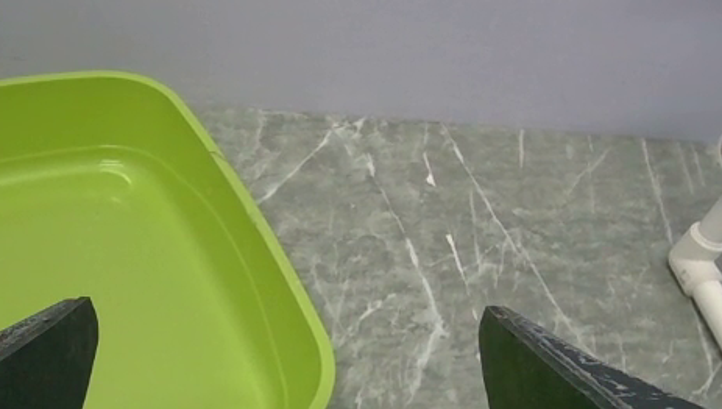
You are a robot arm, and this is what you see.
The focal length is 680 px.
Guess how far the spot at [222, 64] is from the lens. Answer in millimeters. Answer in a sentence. The spot at [222, 64] has a depth from the camera of 640 mm.
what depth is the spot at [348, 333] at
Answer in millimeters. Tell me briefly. The spot at [348, 333] is at a depth of 507 mm.
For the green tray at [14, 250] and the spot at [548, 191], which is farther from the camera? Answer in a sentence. Of the green tray at [14, 250] and the spot at [548, 191], the one sitting further away is the spot at [548, 191].
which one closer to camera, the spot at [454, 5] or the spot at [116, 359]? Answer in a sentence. Of the spot at [454, 5] and the spot at [116, 359], the camera is closer to the spot at [116, 359].
